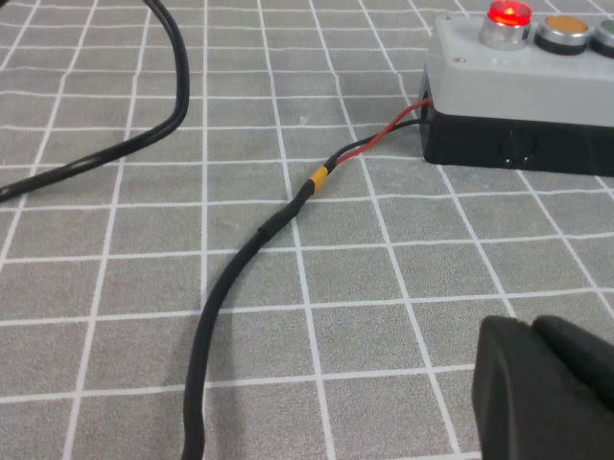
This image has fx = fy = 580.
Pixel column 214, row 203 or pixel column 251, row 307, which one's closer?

Pixel column 251, row 307 is closest.

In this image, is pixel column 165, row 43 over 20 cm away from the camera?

Yes

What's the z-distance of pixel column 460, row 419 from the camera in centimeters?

Its depth is about 23.6 cm.

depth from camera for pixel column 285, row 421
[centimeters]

Its depth is about 23.2 cm.

